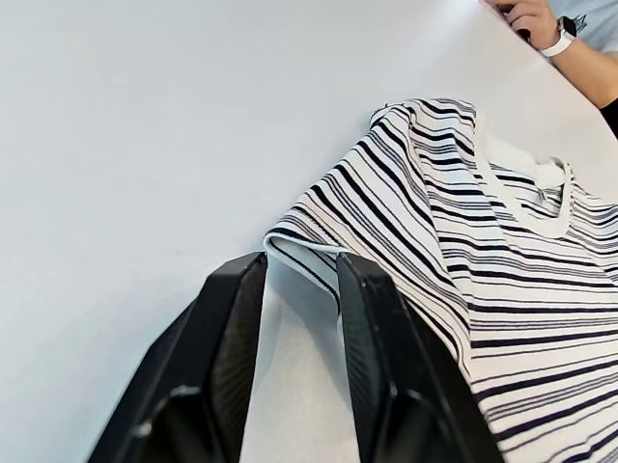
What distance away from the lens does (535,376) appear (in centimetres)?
15.6

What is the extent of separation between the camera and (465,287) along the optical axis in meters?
0.159

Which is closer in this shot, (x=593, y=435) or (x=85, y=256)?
(x=85, y=256)

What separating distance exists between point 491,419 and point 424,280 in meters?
0.068

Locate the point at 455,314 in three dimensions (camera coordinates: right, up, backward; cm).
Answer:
(6.7, -3.2, -13.5)

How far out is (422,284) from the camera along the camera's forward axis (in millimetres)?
138

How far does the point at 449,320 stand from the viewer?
131 mm

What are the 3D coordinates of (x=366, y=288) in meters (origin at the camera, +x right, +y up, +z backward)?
(0.013, -0.010, -0.070)

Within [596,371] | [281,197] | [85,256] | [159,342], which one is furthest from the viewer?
[596,371]

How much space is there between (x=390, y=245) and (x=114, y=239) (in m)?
0.112

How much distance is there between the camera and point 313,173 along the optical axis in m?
0.148

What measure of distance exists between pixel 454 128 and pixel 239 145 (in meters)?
0.154

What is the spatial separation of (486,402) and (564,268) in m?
0.149

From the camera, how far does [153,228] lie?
103 mm

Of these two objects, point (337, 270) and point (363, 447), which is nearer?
point (363, 447)

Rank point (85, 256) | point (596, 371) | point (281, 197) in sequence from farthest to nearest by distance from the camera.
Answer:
point (596, 371), point (281, 197), point (85, 256)

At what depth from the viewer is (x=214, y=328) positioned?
0.060 meters

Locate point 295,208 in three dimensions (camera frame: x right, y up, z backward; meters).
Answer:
(-0.006, 0.016, -0.125)

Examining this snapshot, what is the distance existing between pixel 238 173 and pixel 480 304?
14.2 centimetres

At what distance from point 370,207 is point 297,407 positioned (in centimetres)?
9.1

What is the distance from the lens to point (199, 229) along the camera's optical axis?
10.9 centimetres

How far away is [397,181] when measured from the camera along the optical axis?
15.4cm

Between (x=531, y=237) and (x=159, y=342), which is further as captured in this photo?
(x=531, y=237)
